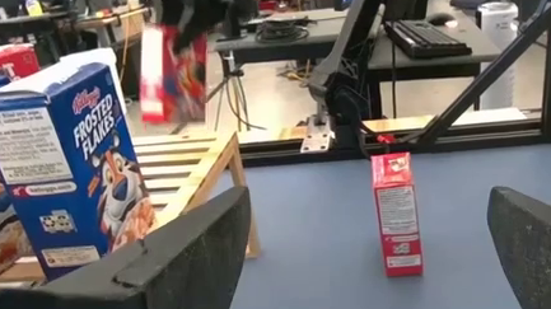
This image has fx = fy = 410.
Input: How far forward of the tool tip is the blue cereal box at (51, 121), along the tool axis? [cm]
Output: 10.2 centimetres
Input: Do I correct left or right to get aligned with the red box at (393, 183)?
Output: Right
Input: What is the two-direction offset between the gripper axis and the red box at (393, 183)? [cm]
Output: Right 4.9 centimetres, down 13.3 centimetres
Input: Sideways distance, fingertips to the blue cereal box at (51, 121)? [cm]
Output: Left 15.5 centimetres
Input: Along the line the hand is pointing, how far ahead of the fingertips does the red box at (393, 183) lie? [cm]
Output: 27.2 centimetres
